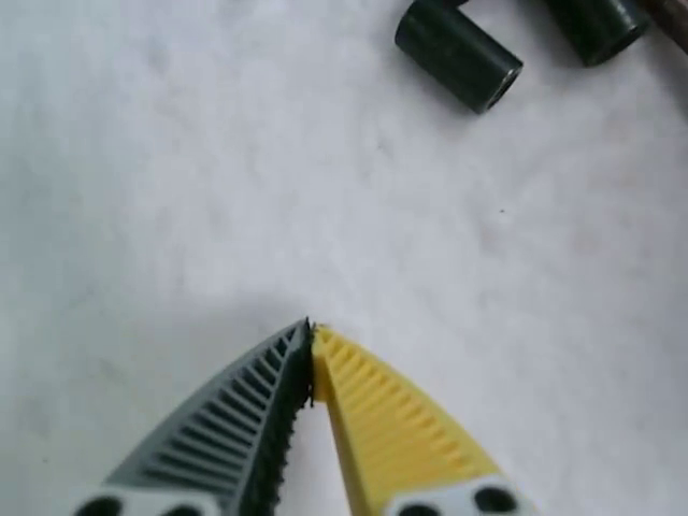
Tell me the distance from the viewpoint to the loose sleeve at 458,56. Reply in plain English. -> 12.6 cm or so.
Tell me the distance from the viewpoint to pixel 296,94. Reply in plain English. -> 14.3 cm or so.
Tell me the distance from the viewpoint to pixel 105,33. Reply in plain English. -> 14.9 cm or so.
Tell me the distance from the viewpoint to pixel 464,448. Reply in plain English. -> 8.6 cm or so.
